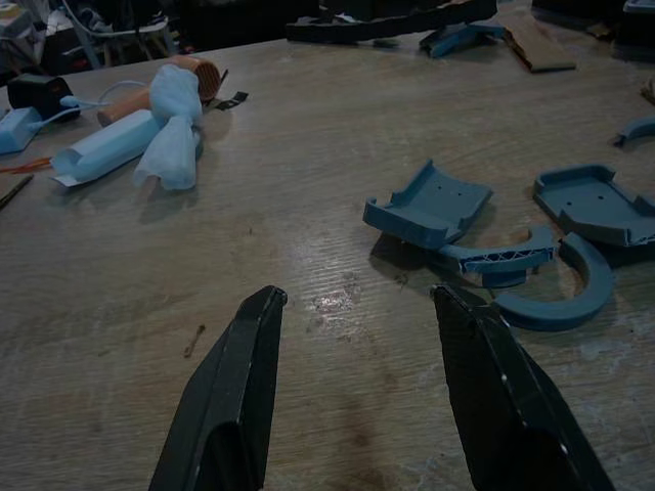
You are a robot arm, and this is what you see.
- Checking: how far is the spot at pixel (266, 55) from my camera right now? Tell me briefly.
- It's roughly 525 millimetres from the lens.
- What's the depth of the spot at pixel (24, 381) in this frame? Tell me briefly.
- Roughly 203 millimetres from the viewpoint.
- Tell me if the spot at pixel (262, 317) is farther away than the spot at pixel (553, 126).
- No.
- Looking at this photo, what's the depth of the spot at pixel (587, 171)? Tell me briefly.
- 259 millimetres from the camera.
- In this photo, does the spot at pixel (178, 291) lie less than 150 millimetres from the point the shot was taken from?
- No.
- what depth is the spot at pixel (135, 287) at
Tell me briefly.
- Looks like 242 millimetres.
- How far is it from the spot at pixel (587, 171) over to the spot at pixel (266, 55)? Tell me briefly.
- The distance is about 408 millimetres.
